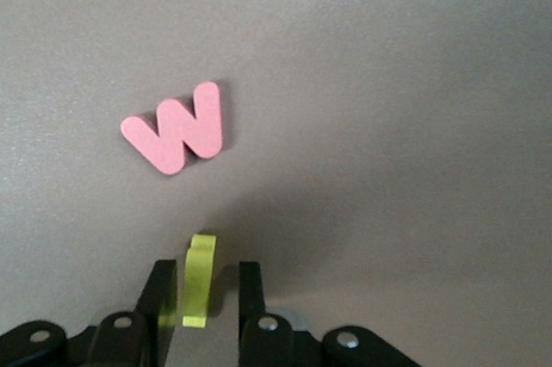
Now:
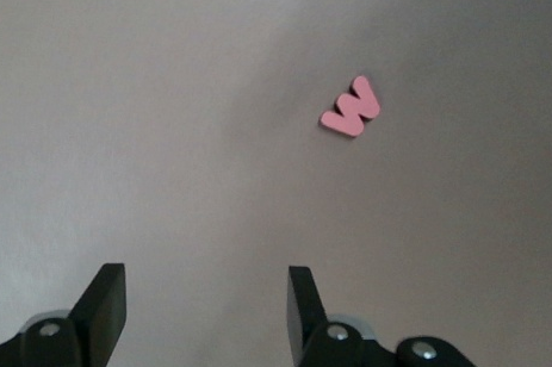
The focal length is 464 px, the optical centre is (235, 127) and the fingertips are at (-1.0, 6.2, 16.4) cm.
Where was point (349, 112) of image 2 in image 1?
[170, 133]
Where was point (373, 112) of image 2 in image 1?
[210, 149]
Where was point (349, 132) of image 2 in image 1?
[158, 166]
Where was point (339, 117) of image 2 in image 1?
[151, 134]
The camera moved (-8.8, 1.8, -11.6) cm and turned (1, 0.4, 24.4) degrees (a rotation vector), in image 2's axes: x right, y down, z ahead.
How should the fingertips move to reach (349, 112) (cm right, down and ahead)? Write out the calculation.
In image 1: (170, 133)
Lens distortion: small
Without the rotation = (170, 133) rotated by (-1, -0.4, -24.4) degrees = (177, 168)
Parallax in x = 177 - 349 = -172 px
Pixels from centre = 177 - 235 = -58 px
Depth = (focal length * move right - pixels from centre * move ahead) / parallax = (464 * (-8.8) - (-58) * (-11.6)) / (-172) = (-4083.2 - 672.8) / (-172) = -4756 / (-172) = 27.7 cm
Right of the camera = (x - centre x) * depth / focal length = (349 - 235) * 27.7 / 464 = 6.8 cm
Down from the camera = (y - centre y) * depth / focal length = (112 - 127) * 27.7 / 464 = -0.9 cm
From the fingertips = (right, down, depth) - fingertips = (6.8, -0.9, 27.7) - (-1.0, 6.2, 16.4) = (7.8, -7.1, 11.3) cm
Would closing now pinch that exact spot? no
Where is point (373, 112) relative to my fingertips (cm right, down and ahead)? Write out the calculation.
In image 1: (210, 149)
Lens distortion: small
Without the rotation = (210, 149) rotated by (-1, -0.4, -24.4) degrees = (220, 166)
Parallax in x = 220 - 373 = -153 px
Pixels from centre = 220 - 235 = -15 px
Depth = (focal length * move right - pixels from centre * move ahead) / parallax = (464 * (-8.8) - (-15) * (-11.6)) / (-153) = (-4083.2 - 174) / (-153) = -4257.2 / (-153) = 27.8 cm
Right of the camera = (x - centre x) * depth / focal length = (373 - 235) * 27.8 / 464 = 8.3 cm
Down from the camera = (y - centre y) * depth / focal length = (112 - 127) * 27.8 / 464 = -0.9 cm
From the fingertips = (right, down, depth) - fingertips = (8.3, -0.9, 27.8) - (-1.0, 6.2, 16.4) = (9.3, -7.1, 11.4) cm
Would closing now pinch that exact spot? no
